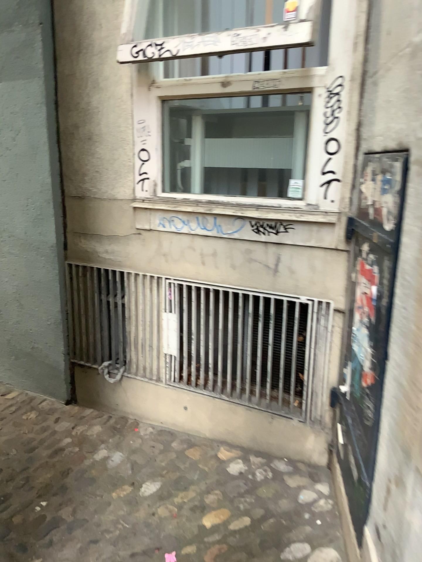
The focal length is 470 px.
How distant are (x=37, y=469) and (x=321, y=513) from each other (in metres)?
1.35

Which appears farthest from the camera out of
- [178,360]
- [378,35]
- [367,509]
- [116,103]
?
[178,360]

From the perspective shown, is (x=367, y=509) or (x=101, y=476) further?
(x=101, y=476)

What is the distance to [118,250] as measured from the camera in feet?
8.20

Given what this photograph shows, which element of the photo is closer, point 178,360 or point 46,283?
point 178,360

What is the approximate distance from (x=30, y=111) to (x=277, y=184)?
4.76 ft

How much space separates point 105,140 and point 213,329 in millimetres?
1105

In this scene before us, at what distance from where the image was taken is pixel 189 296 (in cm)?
244

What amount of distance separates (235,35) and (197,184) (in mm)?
746

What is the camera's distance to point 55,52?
7.88ft

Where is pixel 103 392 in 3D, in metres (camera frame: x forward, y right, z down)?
(2.76, -0.63, 0.70)

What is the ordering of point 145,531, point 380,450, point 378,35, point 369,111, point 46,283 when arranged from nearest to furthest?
1. point 380,450
2. point 378,35
3. point 369,111
4. point 145,531
5. point 46,283

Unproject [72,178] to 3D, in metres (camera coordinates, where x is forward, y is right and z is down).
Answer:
(2.54, -0.75, -0.53)

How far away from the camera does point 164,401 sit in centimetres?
255

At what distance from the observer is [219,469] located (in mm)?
2197

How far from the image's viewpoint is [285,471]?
214cm

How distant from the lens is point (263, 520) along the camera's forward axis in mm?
1879

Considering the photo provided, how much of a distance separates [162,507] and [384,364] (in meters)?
1.22

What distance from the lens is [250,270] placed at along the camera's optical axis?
2.14 metres

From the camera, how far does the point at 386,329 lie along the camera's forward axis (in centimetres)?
133

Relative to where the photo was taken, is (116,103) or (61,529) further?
(116,103)

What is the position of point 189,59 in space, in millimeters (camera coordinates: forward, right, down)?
(2240, -101, -1033)

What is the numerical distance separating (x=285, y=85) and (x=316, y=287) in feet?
2.79
